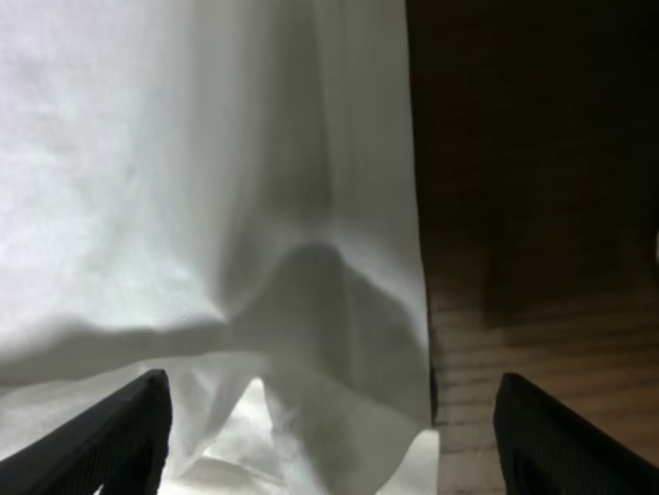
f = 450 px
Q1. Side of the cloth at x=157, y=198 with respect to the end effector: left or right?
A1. Left.

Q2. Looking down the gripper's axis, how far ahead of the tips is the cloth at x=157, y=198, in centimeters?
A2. Approximately 3.4 centimeters.

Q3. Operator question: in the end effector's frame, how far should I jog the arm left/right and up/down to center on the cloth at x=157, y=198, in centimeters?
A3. Left: 4.4 centimeters, up: 3.5 centimeters.

